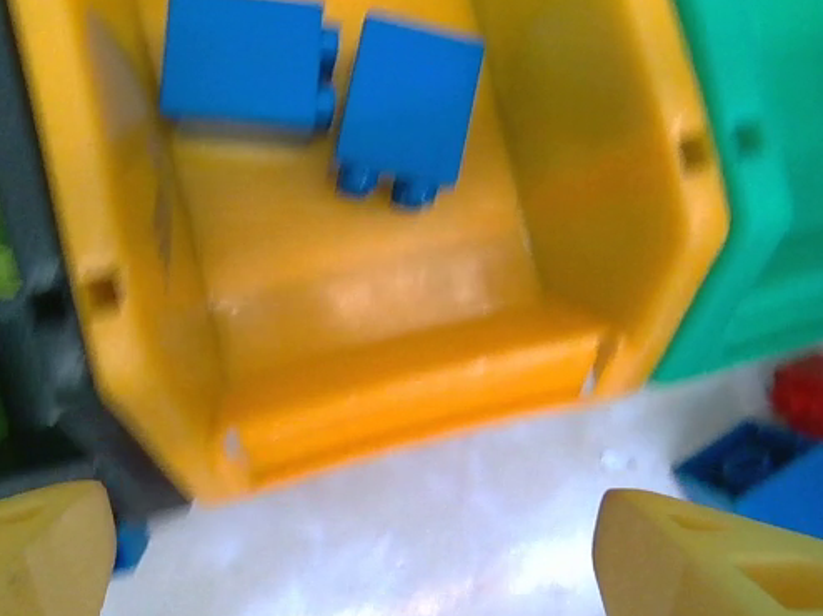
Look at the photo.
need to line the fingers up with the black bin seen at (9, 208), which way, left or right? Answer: Left.
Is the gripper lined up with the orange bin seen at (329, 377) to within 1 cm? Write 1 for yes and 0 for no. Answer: 0
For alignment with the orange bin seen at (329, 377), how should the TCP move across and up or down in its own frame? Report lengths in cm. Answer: The gripper should go 0.7 cm to the left and 2.5 cm down.
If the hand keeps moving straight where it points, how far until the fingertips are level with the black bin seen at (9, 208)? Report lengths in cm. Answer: 3.9 cm or so.
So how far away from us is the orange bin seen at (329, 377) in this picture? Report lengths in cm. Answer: It's roughly 17.0 cm from the lens.
